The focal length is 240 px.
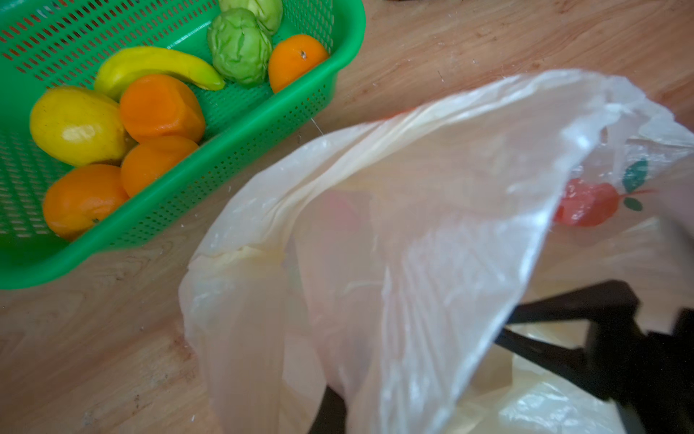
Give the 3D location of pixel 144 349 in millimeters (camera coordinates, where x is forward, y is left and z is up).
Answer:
(250, 215, -136)

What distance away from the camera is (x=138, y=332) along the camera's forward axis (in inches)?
10.00

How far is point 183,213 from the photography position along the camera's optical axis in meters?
0.27

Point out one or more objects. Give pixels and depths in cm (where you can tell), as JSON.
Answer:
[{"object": "green basket", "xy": [263, 124], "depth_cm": 20.1}, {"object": "film", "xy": [413, 225]}, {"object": "lemon", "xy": [75, 124], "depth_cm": 23.0}]

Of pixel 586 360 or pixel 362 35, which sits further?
pixel 362 35

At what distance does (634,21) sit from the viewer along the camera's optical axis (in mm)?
333

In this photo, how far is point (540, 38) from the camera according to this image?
1.078 ft

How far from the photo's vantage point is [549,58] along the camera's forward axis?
32.1 cm

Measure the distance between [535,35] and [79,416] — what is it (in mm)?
664

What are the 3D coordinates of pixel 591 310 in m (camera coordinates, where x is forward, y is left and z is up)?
(0.127, -0.125, -0.050)

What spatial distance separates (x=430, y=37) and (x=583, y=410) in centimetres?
41.4

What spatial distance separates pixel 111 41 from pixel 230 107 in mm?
153

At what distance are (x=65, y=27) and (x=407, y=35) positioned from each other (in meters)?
0.39

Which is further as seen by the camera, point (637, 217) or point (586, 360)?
point (637, 217)

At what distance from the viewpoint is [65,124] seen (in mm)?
227

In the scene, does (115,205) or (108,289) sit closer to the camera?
(115,205)

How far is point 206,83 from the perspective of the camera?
11.37 inches

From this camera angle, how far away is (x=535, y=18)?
33.6 cm
